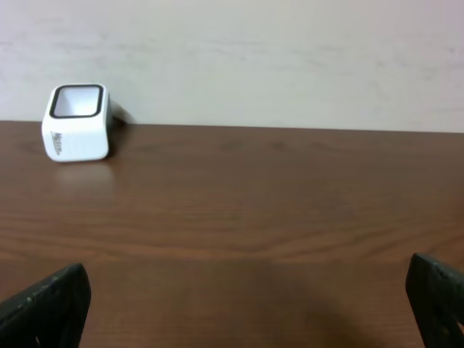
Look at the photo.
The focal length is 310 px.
Query: Distance from the jaw tips to the white barcode scanner located at (76, 122) along the approach axis? Answer in mm.
Result: about 368 mm
Query: Looking at the image, does the white barcode scanner located at (76, 122) sit to the right of the end effector?
Result: nope
